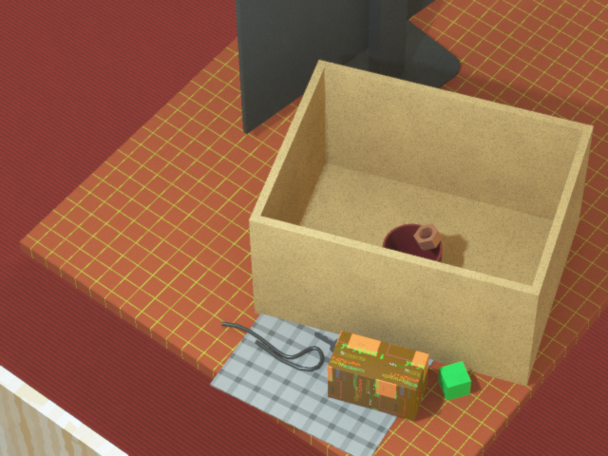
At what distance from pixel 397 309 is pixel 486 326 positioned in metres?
0.126

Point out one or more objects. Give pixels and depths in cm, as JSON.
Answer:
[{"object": "block", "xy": [454, 381], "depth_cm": 283.2}]

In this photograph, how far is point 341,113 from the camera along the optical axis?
9.836 ft

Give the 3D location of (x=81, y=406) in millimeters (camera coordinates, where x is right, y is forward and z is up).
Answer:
(-428, 3966, -342)

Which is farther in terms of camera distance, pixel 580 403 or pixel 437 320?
pixel 580 403

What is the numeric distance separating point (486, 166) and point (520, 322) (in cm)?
31.9

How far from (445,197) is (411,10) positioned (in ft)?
0.994

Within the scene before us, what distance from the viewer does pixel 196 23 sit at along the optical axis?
4.553 m

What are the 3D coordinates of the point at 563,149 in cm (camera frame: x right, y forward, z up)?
(36.5, 290.0, 11.0)

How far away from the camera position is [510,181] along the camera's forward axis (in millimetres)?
2995

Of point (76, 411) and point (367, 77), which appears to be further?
point (76, 411)

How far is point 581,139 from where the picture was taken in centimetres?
284.5

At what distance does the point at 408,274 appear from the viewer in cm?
274.7

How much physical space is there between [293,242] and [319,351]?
19.7 cm

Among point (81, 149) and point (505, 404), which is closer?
point (505, 404)

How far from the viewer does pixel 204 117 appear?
10.381 ft

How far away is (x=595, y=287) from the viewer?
2.964 metres

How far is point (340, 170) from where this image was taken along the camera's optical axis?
3.095 metres
